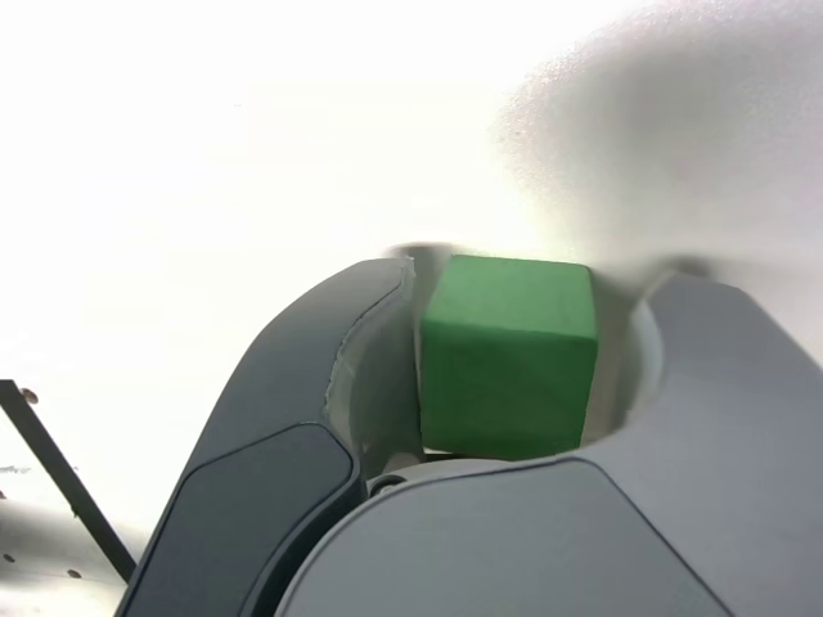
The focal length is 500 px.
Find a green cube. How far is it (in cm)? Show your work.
Location: (509, 352)
Edges: (416, 357), (598, 343)
Apparent size = √((598 - 416)² + (357 - 343)²) = 183 px
Physical size ≈ 4.1 cm
Depth = focal length · physical size / apparent size = 500 · 4.1 / 183 = 11.2 cm
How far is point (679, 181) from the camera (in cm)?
12.5
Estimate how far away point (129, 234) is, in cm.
17.5
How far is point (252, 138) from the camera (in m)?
0.147
